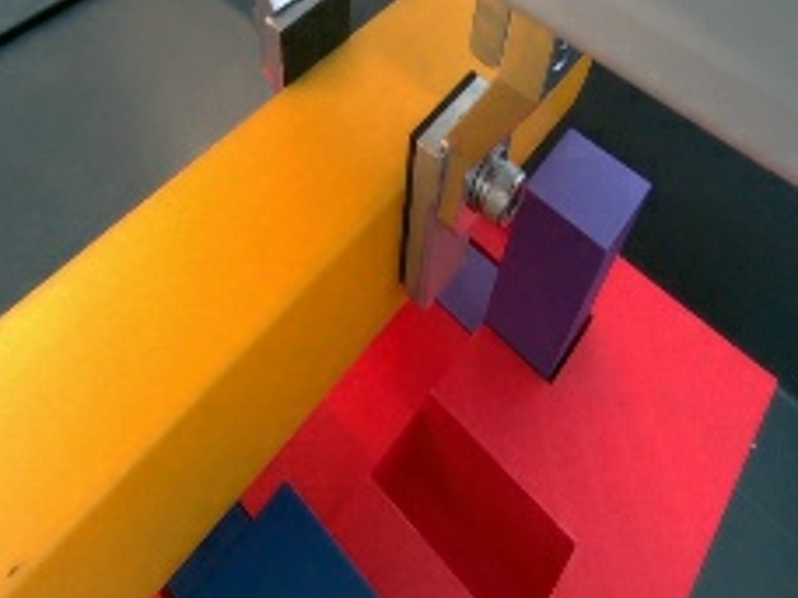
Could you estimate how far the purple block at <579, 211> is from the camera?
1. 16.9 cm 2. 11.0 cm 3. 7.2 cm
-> 1
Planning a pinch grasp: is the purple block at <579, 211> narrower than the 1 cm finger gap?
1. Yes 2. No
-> 2
